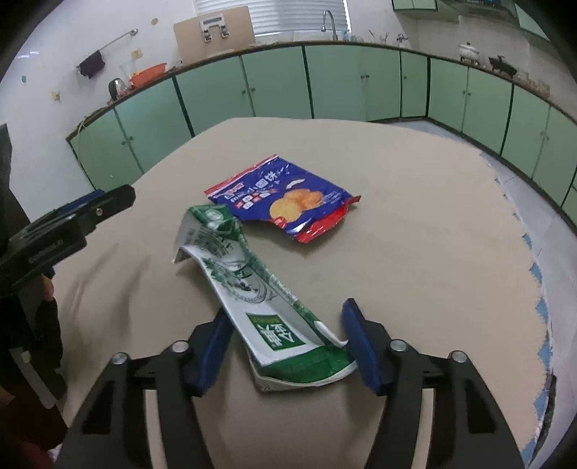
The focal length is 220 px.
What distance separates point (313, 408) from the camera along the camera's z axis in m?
0.089

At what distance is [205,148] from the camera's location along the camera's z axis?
0.362 metres

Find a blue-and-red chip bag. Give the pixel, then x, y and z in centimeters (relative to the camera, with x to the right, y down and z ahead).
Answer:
[285, 195], at (-0.3, -4.3, 18.8)

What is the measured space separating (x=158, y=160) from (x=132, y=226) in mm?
1408

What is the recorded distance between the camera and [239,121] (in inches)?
17.81

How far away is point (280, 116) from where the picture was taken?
140.7cm

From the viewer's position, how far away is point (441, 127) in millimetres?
1625

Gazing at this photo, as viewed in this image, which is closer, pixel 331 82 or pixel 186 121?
pixel 186 121

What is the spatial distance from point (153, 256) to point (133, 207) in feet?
0.488

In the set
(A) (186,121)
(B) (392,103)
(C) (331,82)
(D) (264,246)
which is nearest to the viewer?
(D) (264,246)

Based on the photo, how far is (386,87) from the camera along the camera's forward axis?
142.2 cm

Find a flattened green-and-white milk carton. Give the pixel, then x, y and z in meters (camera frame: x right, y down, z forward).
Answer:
[252,285], at (-0.020, 0.022, 0.118)

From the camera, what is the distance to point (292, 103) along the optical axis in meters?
1.362

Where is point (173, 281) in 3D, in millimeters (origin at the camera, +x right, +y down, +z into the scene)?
(-93, 29, 159)

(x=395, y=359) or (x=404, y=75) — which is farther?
(x=404, y=75)

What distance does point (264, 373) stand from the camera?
0.297ft

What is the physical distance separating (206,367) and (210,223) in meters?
0.085

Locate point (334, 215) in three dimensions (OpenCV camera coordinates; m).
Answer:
(0.035, -0.023, 0.167)

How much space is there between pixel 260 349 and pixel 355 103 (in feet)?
6.281

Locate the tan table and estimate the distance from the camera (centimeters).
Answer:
(415, 235), 15.2 centimeters
